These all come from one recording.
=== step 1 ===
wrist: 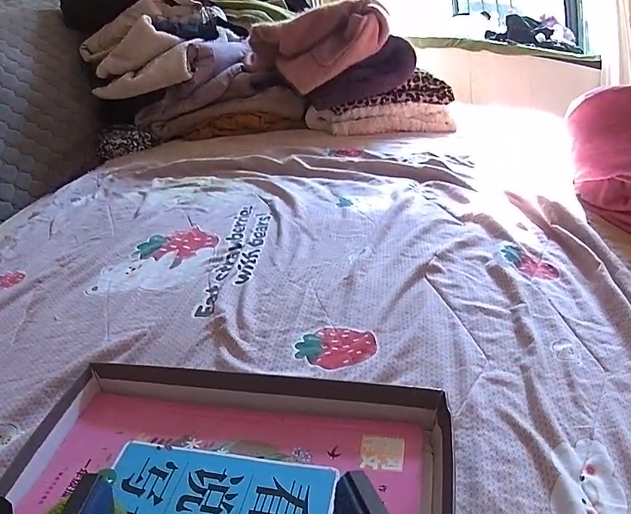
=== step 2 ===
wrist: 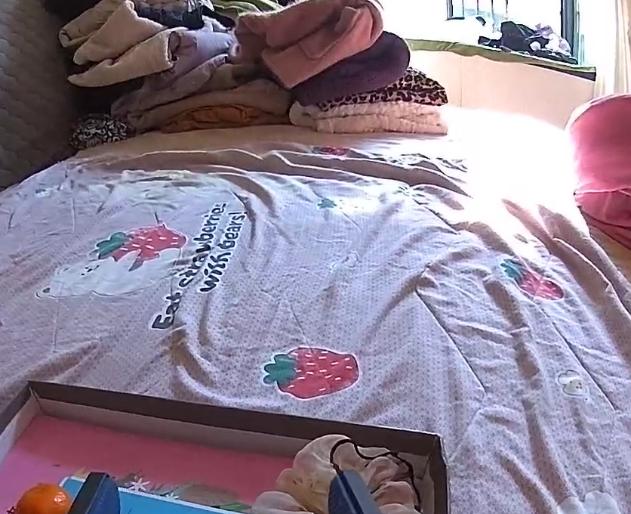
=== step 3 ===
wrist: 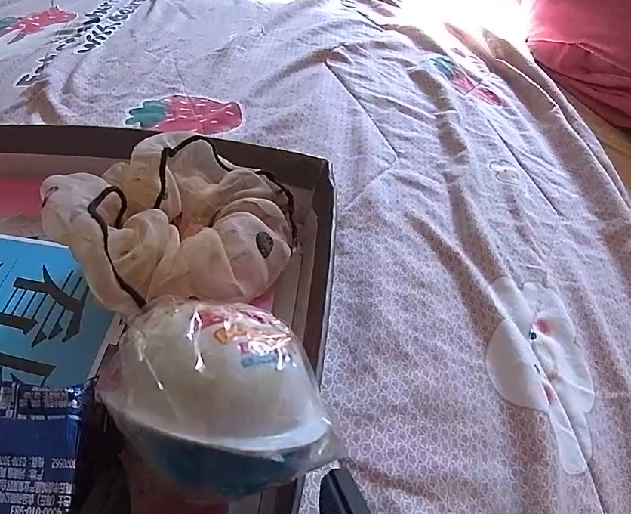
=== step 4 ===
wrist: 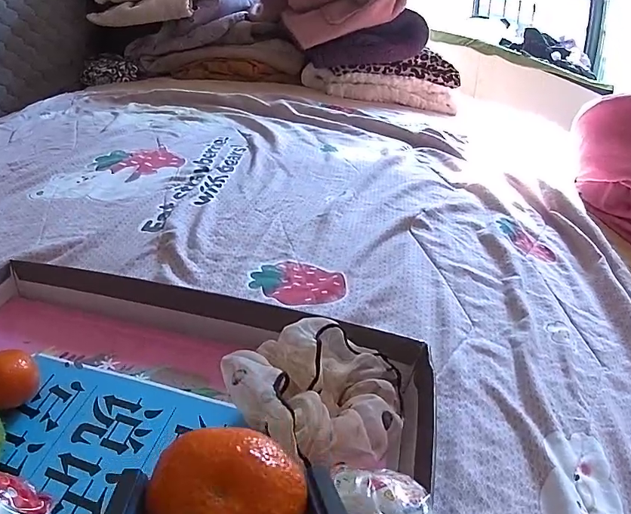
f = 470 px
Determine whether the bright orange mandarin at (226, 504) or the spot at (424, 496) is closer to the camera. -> In the depth comparison of the bright orange mandarin at (226, 504) and the spot at (424, 496), the closer one is the bright orange mandarin at (226, 504).
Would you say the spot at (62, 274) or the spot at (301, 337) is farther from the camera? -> Between the spot at (62, 274) and the spot at (301, 337), the more distant from the lens is the spot at (62, 274).
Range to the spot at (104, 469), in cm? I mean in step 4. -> The spot at (104, 469) is at a depth of 18.8cm.
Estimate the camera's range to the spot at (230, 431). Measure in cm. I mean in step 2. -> In camera coordinates, the spot at (230, 431) has a depth of 28.0cm.
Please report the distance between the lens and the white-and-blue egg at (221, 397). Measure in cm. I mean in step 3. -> The z-distance from the camera to the white-and-blue egg at (221, 397) is 8.5cm.
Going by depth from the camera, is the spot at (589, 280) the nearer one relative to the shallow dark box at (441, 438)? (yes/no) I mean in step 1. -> no
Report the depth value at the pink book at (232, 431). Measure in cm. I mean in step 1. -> The pink book at (232, 431) is at a depth of 32.7cm.
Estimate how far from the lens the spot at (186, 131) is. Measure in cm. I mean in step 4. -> The range from the camera to the spot at (186, 131) is 64.1cm.
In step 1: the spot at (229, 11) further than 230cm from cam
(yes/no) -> no
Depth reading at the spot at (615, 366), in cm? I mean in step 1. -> The spot at (615, 366) appears at a camera distance of 36.4cm.
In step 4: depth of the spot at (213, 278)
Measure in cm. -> Relative to the camera, the spot at (213, 278) sits at a depth of 35.0cm.
